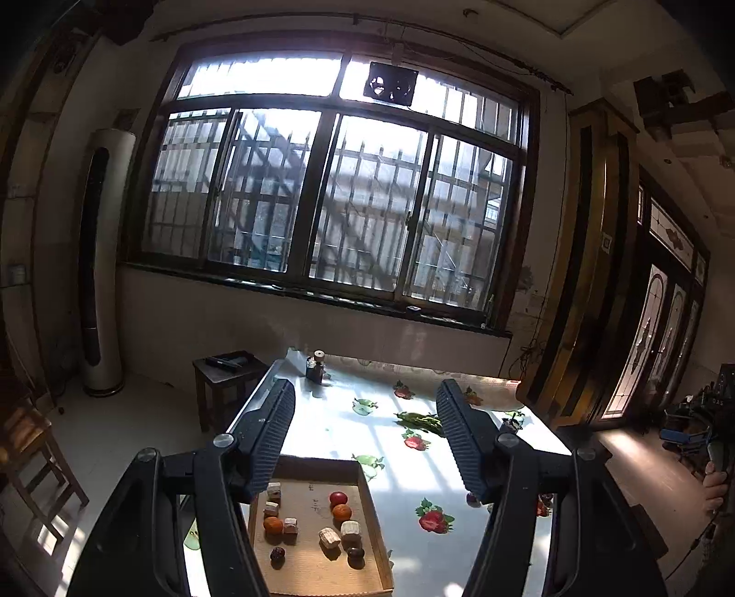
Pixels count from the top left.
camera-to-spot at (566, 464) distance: 0.2 ft
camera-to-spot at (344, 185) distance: 5.0 ft
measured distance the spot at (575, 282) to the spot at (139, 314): 9.2 ft
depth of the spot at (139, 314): 4.8 ft
